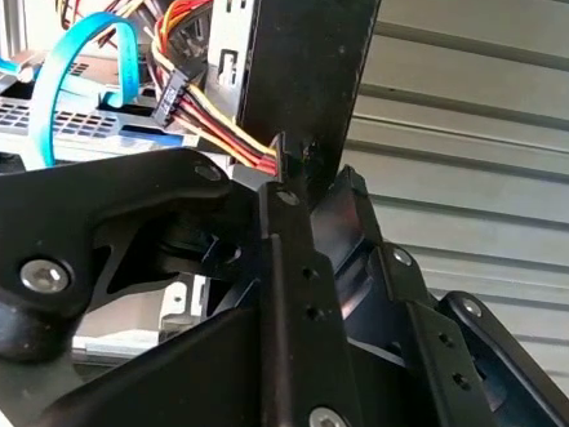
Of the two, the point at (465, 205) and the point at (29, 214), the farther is the point at (465, 205).
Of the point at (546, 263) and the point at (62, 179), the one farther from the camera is the point at (546, 263).
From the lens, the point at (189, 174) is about 11.1 centimetres away.
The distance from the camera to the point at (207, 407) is 6.8 centimetres.
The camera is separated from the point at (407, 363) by 9.4 centimetres.
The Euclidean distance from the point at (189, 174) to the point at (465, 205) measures 32.5 centimetres.
